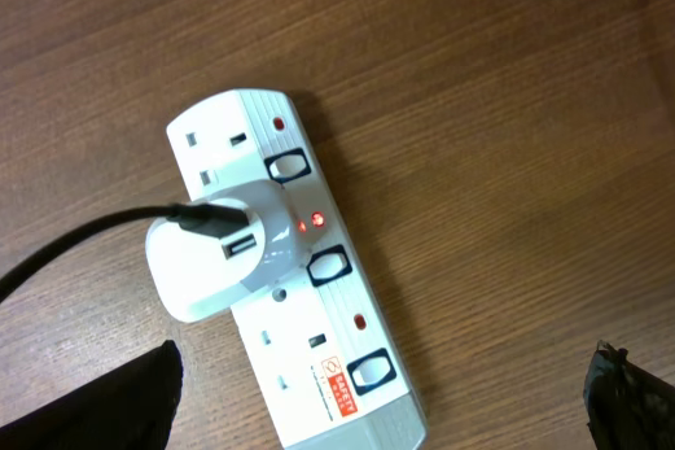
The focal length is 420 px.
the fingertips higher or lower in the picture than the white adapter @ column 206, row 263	Lower.
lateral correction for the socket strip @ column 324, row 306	Left.
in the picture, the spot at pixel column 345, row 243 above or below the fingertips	Above.
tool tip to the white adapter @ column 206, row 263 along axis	78 millimetres.
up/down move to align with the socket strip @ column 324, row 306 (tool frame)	Down: 52 millimetres.
